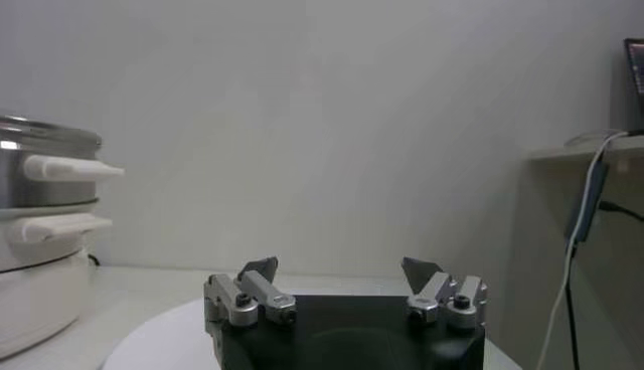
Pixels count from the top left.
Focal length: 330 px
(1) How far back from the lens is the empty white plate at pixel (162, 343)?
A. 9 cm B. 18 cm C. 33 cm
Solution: C
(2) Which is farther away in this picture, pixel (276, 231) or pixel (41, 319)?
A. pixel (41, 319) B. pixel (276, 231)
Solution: B
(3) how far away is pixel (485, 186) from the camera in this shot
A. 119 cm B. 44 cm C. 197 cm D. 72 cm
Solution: D
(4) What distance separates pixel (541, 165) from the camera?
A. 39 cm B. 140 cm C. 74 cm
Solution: C
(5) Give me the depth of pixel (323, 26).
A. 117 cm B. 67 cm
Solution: B
